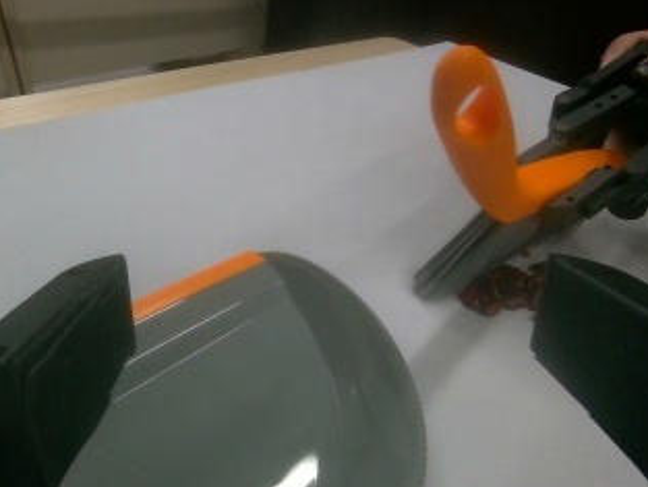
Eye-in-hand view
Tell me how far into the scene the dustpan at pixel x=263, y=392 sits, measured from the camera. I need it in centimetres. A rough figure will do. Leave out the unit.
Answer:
19
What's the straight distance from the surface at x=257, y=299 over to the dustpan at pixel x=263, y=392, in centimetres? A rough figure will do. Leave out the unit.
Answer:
5
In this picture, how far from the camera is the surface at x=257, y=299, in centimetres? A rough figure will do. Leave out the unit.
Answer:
22
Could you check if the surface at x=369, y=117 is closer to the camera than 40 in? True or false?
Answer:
True
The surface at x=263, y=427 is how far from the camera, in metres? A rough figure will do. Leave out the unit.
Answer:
0.18
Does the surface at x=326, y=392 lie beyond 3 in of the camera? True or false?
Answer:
True
